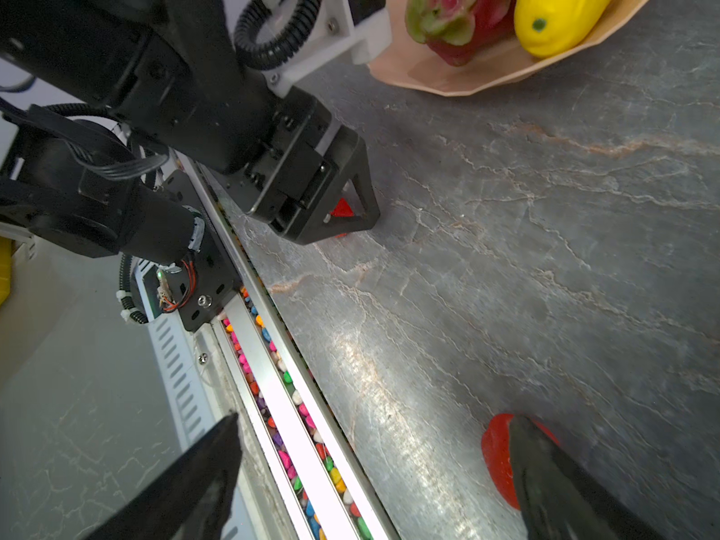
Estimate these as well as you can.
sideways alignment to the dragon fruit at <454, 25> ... 6.1 centimeters right
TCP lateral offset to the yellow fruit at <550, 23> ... 10.6 centimeters right
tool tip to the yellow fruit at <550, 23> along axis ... 15.2 centimeters
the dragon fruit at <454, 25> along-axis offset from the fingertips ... 19.7 centimeters
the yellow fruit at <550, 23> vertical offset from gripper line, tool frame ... 12.4 centimeters up
